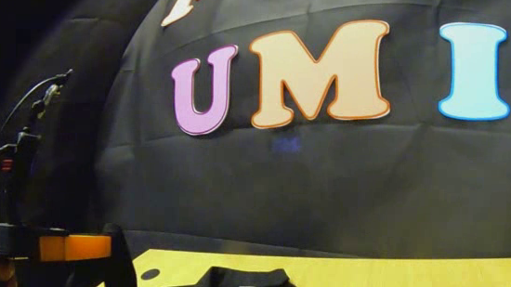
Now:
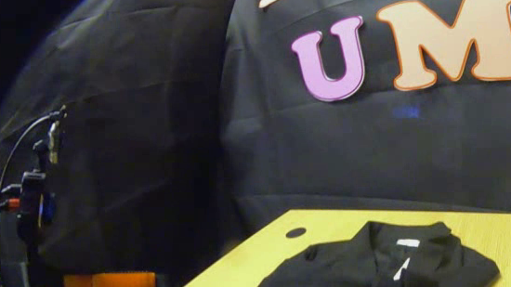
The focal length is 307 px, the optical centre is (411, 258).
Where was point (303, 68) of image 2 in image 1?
[176, 97]
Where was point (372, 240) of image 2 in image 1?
[213, 286]
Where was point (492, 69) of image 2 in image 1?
[349, 107]
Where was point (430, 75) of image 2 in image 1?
[287, 113]
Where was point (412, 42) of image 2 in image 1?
[276, 77]
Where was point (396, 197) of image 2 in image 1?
[251, 239]
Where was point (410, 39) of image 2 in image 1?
[274, 74]
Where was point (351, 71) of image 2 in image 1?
[217, 105]
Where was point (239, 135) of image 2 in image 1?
[111, 164]
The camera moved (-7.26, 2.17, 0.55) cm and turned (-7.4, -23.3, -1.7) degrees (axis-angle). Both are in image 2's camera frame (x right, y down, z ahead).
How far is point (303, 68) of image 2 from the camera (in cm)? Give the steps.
Match in image 1: (176, 97)
Lens distortion: too large to triangulate
Estimated depth ≈ 74.6 cm
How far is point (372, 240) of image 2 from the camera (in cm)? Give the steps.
Match in image 1: (213, 286)
Lens distortion: too large to triangulate
Estimated depth ≈ 60.1 cm
